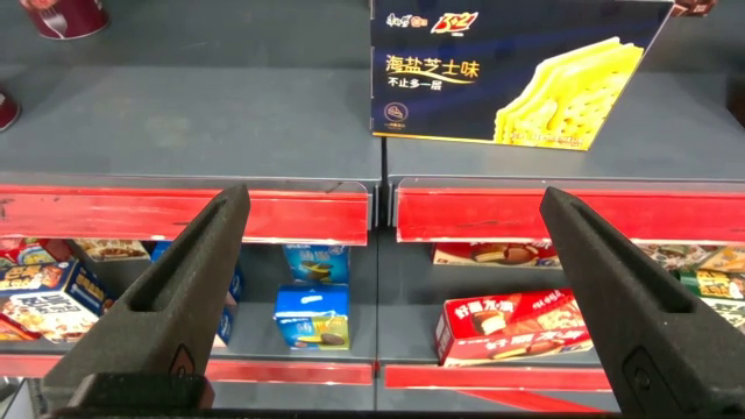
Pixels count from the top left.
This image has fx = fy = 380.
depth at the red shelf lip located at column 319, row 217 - 26.5cm.
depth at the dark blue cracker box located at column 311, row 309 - 50.3cm.
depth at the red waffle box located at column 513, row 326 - 50.4cm.
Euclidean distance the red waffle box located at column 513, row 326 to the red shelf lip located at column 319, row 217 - 36.2cm.
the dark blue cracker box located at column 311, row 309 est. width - 9.7cm.
